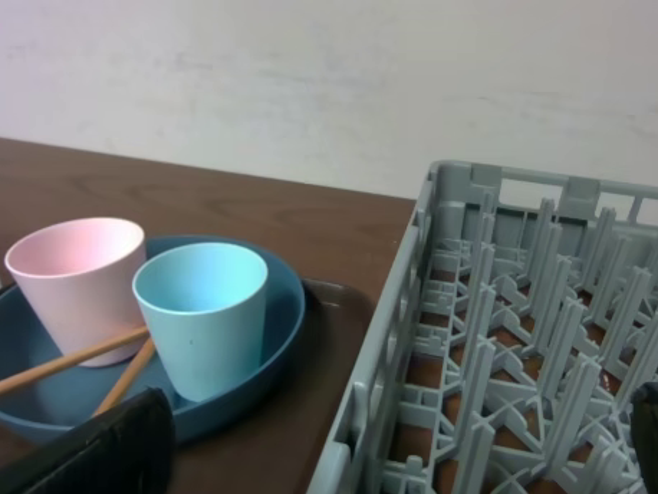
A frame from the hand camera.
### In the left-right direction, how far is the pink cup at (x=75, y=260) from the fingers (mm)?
Left: 217 millimetres

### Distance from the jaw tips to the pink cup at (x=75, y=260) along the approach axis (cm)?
21.2 centimetres

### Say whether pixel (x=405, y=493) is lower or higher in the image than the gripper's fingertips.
Lower

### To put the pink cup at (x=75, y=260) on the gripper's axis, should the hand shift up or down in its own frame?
Down

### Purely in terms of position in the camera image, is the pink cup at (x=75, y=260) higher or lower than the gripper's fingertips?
Higher

